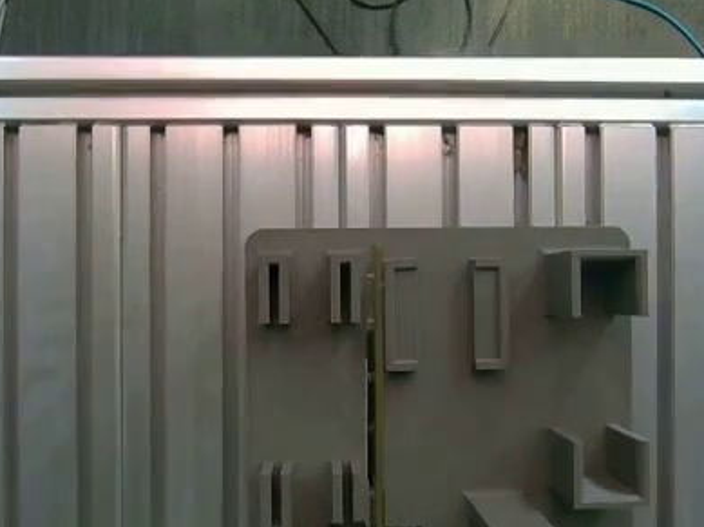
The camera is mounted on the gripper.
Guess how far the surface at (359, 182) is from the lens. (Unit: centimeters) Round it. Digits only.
39
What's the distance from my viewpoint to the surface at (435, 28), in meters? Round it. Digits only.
1.26
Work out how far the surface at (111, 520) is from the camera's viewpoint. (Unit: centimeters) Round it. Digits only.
38
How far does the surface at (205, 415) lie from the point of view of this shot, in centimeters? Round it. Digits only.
38
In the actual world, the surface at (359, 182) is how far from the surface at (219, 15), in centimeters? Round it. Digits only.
95
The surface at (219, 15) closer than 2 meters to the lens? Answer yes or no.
yes
